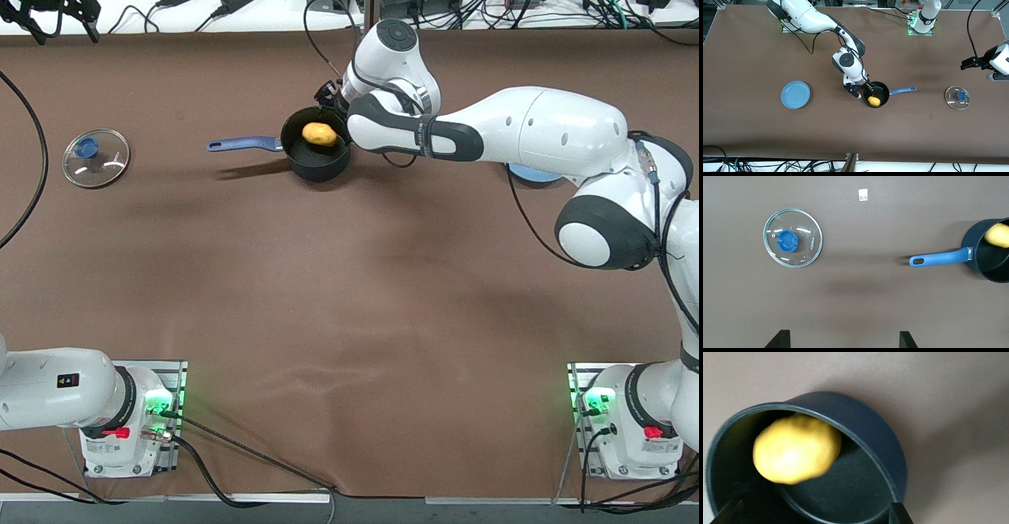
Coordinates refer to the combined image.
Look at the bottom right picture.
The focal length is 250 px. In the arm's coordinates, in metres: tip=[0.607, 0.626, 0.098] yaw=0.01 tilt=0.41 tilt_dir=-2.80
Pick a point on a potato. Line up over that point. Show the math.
Potato: at (796, 449)
Where the gripper would land: (860, 453)
Gap right in the picture ≈ -0.038 m
Gap up in the picture ≈ 0.020 m
Picture right, in the arm's axes = (cos(yaw), sin(yaw)) = (cos(0.01), sin(0.01)) = (1.000, 0.010)
Picture up, in the arm's axes = (-sin(yaw), cos(yaw)) = (-0.010, 1.000)
Move = gap right × picture right + gap up × picture up = -0.038 × (1.000, 0.010) + 0.020 × (-0.010, 1.000) = (-0.038, 0.020) m
New position = tip + move = (0.607, 0.626) + (-0.038, 0.020) = (0.569, 0.646) m
Distance to move = √((-0.038)² + 0.020²) = 0.043 m
Lined up before the move (within 0.02 m)? 0.043 ≥ 0.02, so no
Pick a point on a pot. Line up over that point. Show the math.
Pot: at (872, 435)
Where the gripper would land: (860, 453)
Gap right in the picture ≈ 0.023 m
Gap up in the picture ≈ 0.037 m
Picture right, in the arm's axes = (cos(yaw), sin(yaw)) = (cos(0.01), sin(0.01)) = (1.000, 0.010)
Picture up, in the arm's axes = (-sin(yaw), cos(yaw)) = (-0.010, 1.000)
Move = gap right × picture right + gap up × picture up = 0.023 × (1.000, 0.010) + 0.037 × (-0.010, 1.000) = (0.023, 0.037) m
New position = tip + move = (0.607, 0.626) + (0.023, 0.037) = (0.630, 0.663) m
Distance to move = √(0.023² + 0.037²) = 0.044 m
Lined up before the move (within 0.02 m)? 0.044 ≥ 0.02, so no
